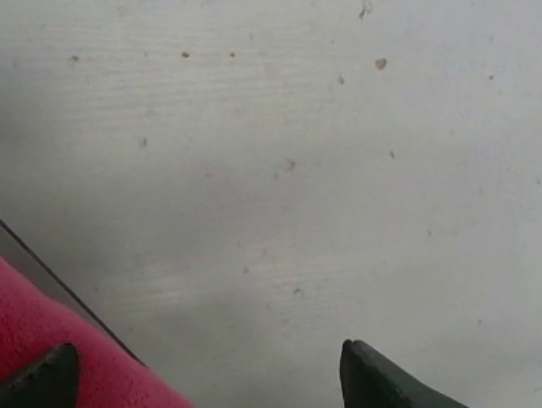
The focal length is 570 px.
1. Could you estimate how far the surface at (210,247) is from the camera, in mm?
282 mm
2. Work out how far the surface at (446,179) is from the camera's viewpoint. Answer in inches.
13.0 in
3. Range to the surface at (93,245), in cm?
26.0 cm
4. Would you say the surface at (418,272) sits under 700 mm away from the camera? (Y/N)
Y
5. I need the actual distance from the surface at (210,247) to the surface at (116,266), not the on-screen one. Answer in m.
0.047 m
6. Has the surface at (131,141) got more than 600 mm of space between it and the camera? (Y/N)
N
